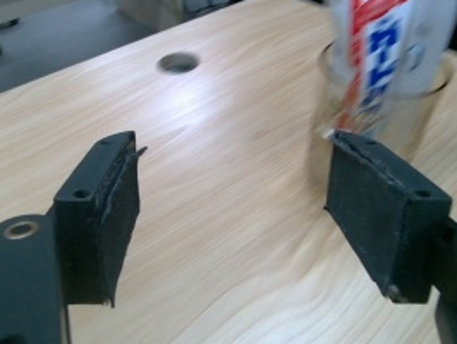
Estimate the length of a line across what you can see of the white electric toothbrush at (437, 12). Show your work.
Actual span ~ 2.2 cm
Edges: (417, 6), (456, 18)
Span in pixels = sqrt((456 - 417)**2 + (18 - 6)**2) = 41 px
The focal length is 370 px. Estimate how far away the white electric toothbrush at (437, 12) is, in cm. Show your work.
Depth = focal length * actual span / span in pixels = 370 * 2.2 / 41 = 19.9 cm
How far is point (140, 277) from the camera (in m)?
0.243
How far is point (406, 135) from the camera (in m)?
0.235
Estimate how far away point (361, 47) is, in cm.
21.0
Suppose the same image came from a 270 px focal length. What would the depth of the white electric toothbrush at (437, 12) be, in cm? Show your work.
Depth = focal length * actual span / span in pixels = 270 * 2.2 / 41 = 14.5 cm
